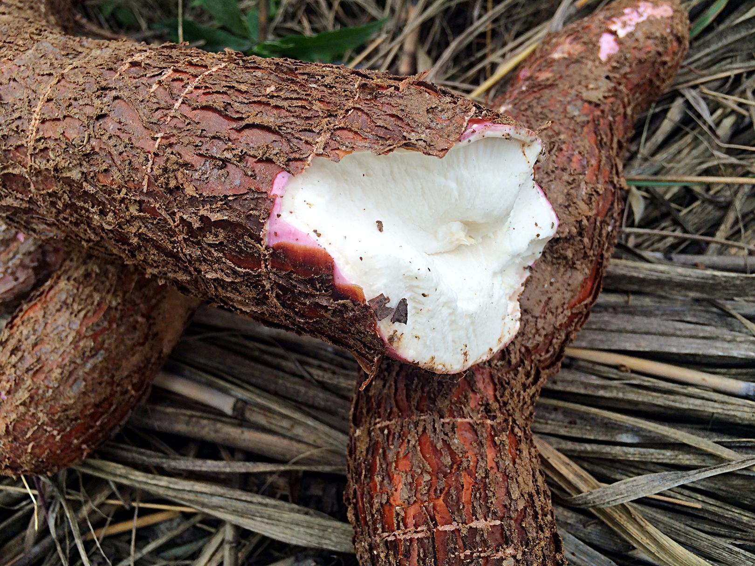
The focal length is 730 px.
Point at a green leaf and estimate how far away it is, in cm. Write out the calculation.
Location: (319, 44)
Opposite edges: (251, 51), (381, 25)
Size in the image = √((381 − 251)² + (51 − 25)²) = 133 px
True size ≈ 4.2 cm
Distance from the camera = focal length × true size / size in the image = 730 × 4.2 / 133 = 23.1 cm
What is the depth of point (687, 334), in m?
0.204
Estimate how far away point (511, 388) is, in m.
0.166
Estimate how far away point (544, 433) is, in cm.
19.7
